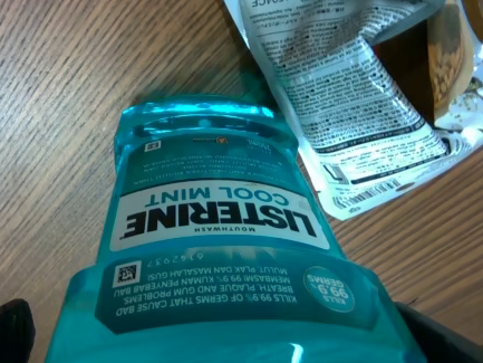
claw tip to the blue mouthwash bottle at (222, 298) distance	3.1 centimetres
